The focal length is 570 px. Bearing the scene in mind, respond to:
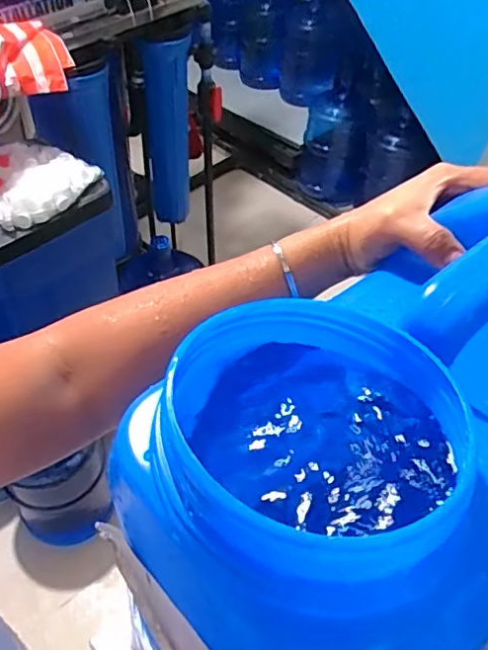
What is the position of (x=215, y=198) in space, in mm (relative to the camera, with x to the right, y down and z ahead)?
(-152, -647, 2925)

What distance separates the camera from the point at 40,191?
1.082 m

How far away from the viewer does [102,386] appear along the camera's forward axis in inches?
14.32

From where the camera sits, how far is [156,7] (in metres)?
1.292

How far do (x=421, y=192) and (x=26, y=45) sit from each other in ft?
3.199

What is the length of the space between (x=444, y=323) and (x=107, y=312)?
8.88 inches

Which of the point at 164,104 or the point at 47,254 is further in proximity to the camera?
the point at 164,104

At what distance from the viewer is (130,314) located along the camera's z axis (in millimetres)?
385

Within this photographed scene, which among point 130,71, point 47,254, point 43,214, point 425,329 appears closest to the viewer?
point 425,329

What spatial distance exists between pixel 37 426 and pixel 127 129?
66.83 inches

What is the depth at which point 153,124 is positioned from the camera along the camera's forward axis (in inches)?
69.80

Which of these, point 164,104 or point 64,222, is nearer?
point 64,222

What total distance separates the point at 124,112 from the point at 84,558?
1315mm

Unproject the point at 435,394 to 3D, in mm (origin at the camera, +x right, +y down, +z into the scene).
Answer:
(75, 28, 238)

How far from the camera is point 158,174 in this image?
201.7cm

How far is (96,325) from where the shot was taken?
0.381 meters

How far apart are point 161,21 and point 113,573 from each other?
1.333m

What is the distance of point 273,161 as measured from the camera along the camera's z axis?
9.013 feet

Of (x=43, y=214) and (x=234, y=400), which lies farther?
(x=43, y=214)

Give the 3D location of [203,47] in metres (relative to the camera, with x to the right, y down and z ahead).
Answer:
(-0.111, -0.720, 1.491)

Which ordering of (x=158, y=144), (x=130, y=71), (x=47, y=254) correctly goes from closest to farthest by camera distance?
(x=47, y=254) → (x=130, y=71) → (x=158, y=144)

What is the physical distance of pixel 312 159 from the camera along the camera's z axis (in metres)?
2.677

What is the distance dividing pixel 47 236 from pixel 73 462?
1.628 feet
